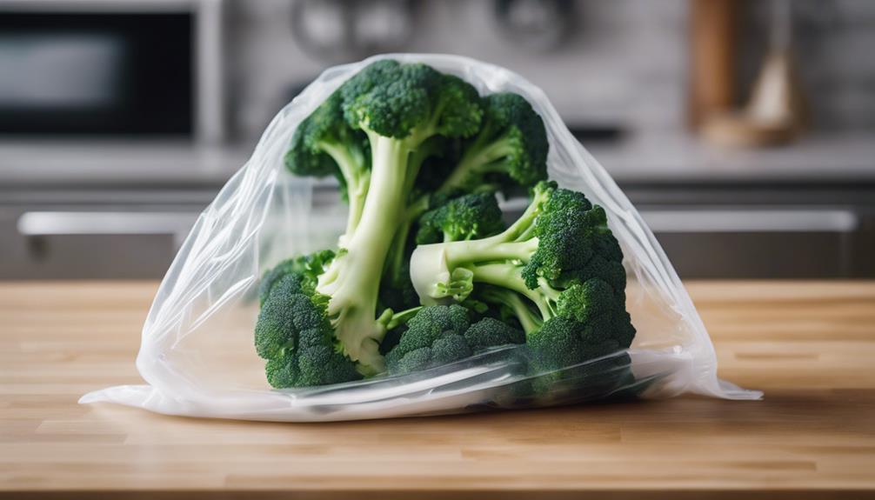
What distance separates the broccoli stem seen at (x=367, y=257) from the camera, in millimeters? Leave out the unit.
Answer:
773
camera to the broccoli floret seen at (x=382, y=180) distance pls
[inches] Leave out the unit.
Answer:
32
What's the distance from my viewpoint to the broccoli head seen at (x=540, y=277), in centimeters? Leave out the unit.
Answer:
74
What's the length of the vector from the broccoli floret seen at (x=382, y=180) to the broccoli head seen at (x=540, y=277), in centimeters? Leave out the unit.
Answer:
11
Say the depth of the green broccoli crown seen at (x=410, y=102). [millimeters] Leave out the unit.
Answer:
797
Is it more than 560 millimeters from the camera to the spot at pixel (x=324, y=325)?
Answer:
Yes.
